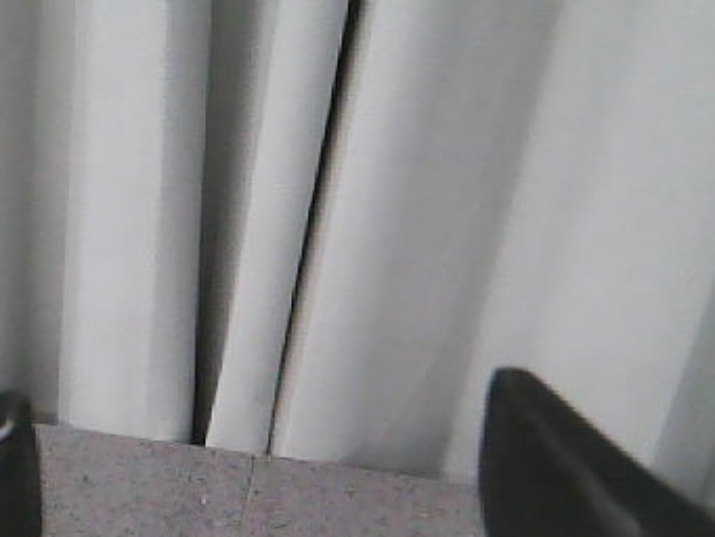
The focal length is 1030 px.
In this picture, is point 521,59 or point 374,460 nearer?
point 521,59

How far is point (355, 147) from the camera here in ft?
1.92

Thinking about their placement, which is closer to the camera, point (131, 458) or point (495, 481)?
point (495, 481)

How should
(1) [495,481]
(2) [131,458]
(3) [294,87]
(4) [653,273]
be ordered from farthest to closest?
1. (2) [131,458]
2. (4) [653,273]
3. (3) [294,87]
4. (1) [495,481]

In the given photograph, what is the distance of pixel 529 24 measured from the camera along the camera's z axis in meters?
0.59

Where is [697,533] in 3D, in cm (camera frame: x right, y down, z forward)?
(2.5, 2.0, 8.4)

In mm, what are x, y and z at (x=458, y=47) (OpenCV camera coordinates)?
(56, -123, 574)

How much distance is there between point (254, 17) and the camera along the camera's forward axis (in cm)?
57.2

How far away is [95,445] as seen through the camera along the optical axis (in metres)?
0.67

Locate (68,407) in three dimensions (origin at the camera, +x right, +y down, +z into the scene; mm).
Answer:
(-197, 95, 701)

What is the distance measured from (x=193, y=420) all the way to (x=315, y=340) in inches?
4.46

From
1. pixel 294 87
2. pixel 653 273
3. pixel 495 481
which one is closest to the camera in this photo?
pixel 495 481

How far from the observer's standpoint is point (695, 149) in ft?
1.93

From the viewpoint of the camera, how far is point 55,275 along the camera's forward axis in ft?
2.17

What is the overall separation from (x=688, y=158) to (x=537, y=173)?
0.08m

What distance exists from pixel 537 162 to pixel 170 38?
0.23 meters

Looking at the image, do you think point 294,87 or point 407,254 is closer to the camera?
point 294,87

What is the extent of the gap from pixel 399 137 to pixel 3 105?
0.24 m

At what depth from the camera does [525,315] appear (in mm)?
672

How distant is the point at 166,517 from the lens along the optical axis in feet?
2.05

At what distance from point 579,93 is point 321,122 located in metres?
0.15

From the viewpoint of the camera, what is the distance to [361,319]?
642 mm

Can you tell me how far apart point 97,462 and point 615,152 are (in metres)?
0.37
